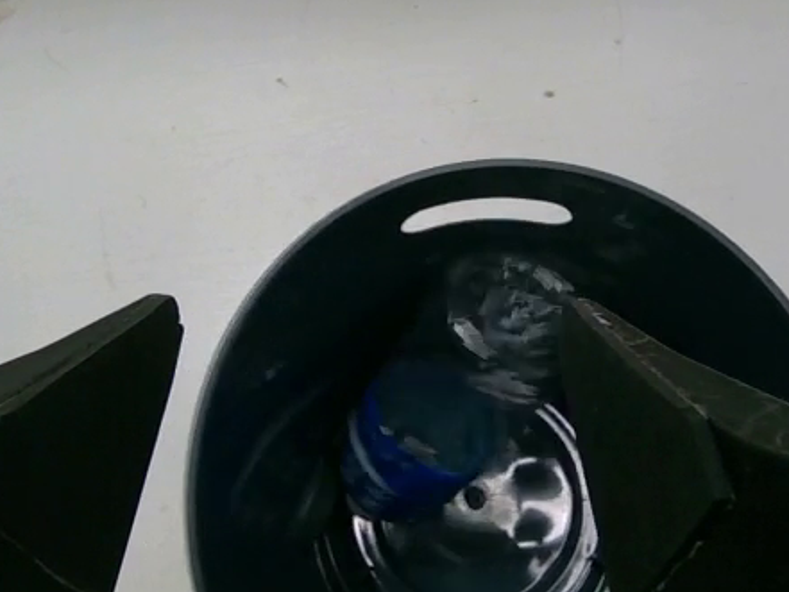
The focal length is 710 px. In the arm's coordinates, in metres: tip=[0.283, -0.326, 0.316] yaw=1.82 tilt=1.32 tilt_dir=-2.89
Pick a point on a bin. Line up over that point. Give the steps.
Bin: at (458, 582)
Going straight down, the gripper lands at: (392, 473)
Offset right in the image ~ 0.038 m
Offset up in the image ~ -0.060 m
Image right, in the arm's axes = (cos(yaw), sin(yaw)) = (cos(1.82), sin(1.82)) = (-0.247, 0.969)
Image up, in the arm's axes = (-sin(yaw), cos(yaw)) = (-0.969, -0.247)
Move = offset right * image right + offset up * image up = 0.038 * (-0.247, 0.969) + (-0.060) * (-0.969, -0.247) = (0.049, 0.052) m
Target = tip + move = (0.283, -0.326) + (0.049, 0.052) = (0.332, -0.274) m
Distance to move = sqrt(0.049**2 + 0.052**2) = 0.071 m
Lined up already (within 0.02 m)? 0.071 >= 0.02, so no
